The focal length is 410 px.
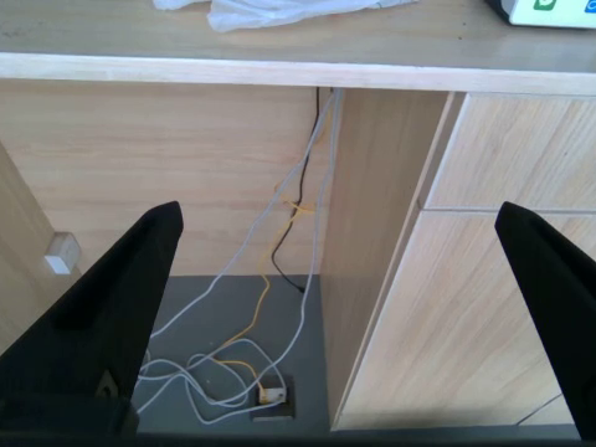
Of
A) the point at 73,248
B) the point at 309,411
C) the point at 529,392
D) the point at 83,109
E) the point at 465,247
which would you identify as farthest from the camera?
the point at 73,248

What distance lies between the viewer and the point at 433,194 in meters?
0.378

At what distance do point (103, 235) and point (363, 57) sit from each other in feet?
3.414

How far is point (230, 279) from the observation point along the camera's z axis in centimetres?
127.1

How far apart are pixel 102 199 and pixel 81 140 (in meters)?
0.173

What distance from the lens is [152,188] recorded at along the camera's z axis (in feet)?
3.360

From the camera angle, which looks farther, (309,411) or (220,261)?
(220,261)

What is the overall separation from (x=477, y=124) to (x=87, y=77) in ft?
0.929

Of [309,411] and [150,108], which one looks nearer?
[150,108]

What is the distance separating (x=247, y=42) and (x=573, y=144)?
27.4cm

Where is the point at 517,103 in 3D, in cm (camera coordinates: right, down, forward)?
(16.5, -9.0, 30.9)

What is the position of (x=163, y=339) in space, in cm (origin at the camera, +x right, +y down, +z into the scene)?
(-36.8, 32.1, 115.9)

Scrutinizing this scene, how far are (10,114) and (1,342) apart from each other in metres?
0.487

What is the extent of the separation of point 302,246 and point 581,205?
833mm

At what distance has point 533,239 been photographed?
0.111 m

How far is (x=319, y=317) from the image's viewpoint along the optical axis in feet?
3.924

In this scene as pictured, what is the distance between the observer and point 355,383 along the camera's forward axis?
28.41 inches

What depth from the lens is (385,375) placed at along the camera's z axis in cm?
69.6

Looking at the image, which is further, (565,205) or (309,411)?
(309,411)

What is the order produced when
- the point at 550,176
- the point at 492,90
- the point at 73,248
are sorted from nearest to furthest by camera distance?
the point at 492,90 → the point at 550,176 → the point at 73,248

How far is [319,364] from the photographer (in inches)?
43.88

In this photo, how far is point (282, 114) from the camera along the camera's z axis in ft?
2.864

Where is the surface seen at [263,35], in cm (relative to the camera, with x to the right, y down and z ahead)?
(-2.5, -13.8, 31.1)
